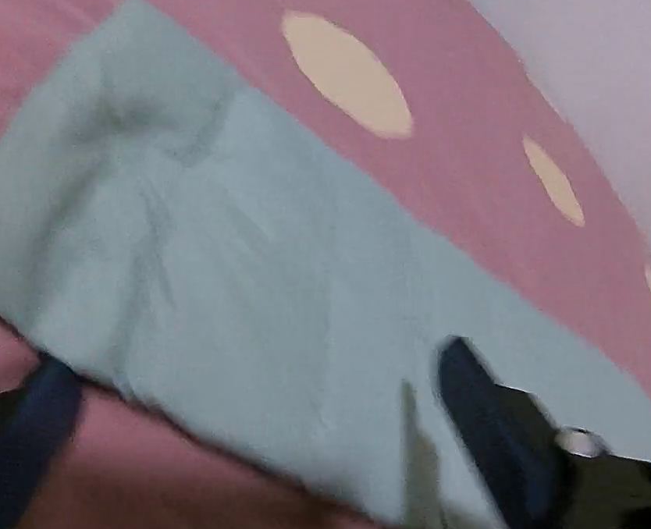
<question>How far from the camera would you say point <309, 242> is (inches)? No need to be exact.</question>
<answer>Approximately 7 inches</answer>
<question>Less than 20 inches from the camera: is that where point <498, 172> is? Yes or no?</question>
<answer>Yes</answer>
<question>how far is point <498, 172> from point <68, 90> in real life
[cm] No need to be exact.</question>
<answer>Approximately 34 centimeters</answer>
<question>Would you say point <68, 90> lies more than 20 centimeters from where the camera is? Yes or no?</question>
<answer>No</answer>
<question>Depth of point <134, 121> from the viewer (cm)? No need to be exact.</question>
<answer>Approximately 13 centimeters</answer>
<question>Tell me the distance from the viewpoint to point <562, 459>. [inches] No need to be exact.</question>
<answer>Approximately 3 inches</answer>
